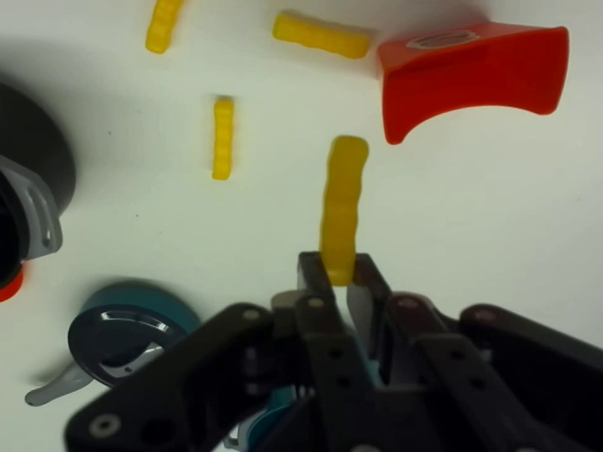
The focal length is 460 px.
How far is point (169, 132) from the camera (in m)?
0.30
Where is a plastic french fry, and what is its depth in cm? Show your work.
Position in the image: (307, 32)
Endpoints: (275, 23), (369, 48)
Span in pixels = √((369 − 275)² + (48 − 23)²) = 97 px
Real span ≈ 5.4 cm
Depth = focal length × real span / span in pixels = 460 × 5.4 / 97 = 25.6 cm
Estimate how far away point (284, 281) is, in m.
0.37
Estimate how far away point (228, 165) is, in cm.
30.5
